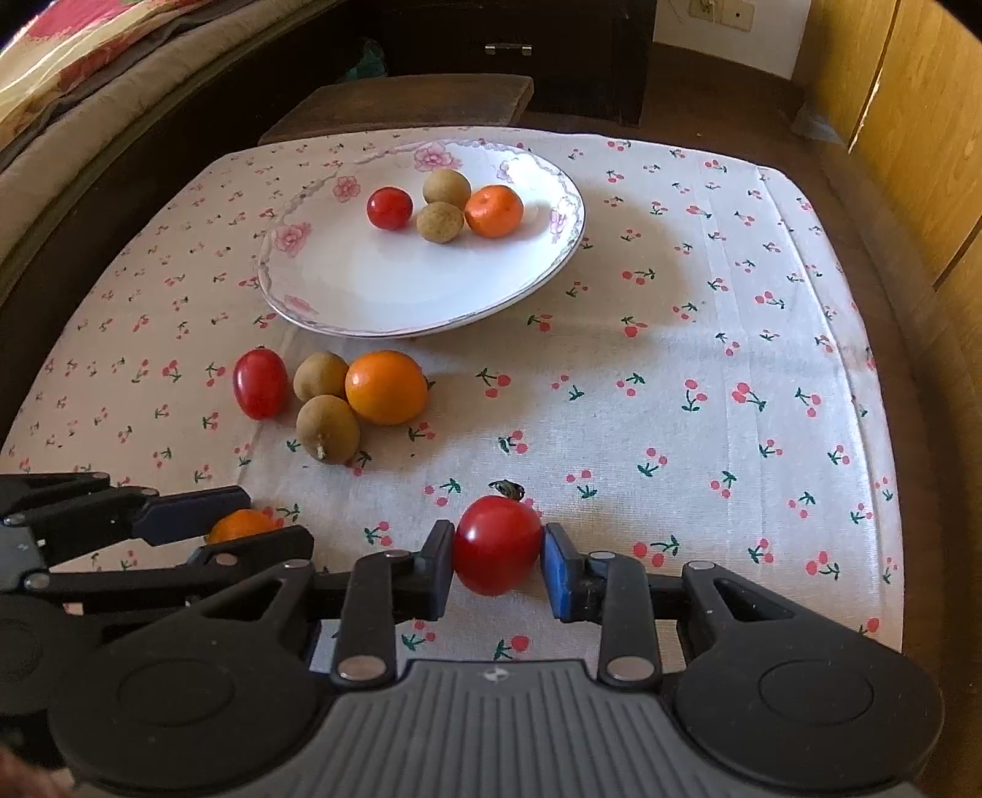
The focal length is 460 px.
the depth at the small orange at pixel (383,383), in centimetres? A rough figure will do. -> 18
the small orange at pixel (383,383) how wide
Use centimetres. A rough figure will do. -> 4
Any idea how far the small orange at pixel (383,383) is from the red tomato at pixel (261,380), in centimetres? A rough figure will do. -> 6
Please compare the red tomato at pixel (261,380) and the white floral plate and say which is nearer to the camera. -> red tomato
